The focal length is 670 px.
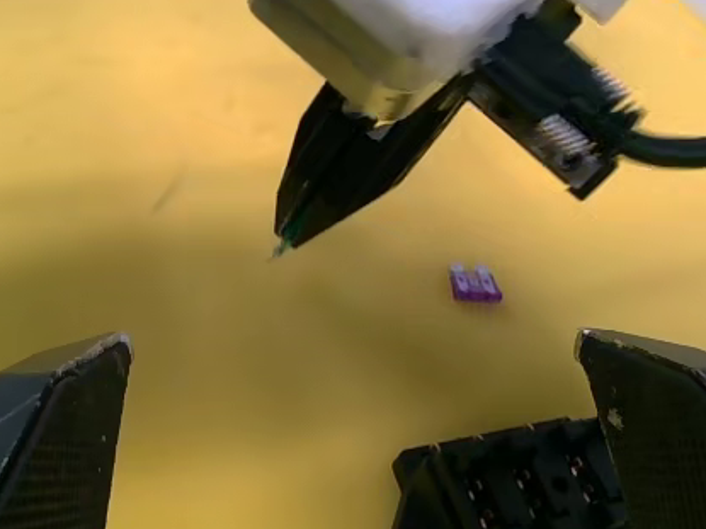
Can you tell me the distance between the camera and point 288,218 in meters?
0.212

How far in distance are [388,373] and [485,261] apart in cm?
7.2

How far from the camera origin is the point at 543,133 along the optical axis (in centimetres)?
14.4

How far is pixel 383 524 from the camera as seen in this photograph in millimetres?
187

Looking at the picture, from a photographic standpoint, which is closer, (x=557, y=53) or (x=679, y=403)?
(x=679, y=403)

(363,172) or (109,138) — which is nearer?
(363,172)

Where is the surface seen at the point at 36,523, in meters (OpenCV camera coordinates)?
(-0.032, 0.026, 0.063)

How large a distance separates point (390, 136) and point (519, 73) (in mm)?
50

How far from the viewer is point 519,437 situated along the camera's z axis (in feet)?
0.591

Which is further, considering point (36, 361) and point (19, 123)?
point (19, 123)

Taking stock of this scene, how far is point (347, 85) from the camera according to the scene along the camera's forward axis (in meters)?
0.131

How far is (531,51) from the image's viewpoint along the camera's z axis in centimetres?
14.0

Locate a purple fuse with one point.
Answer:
[475,286]

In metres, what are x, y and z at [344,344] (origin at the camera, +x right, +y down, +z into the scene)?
(-0.003, 0.027, 0.222)

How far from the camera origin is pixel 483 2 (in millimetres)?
116

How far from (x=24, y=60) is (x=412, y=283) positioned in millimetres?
193

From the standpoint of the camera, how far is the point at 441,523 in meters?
0.175

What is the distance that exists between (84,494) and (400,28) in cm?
8.6
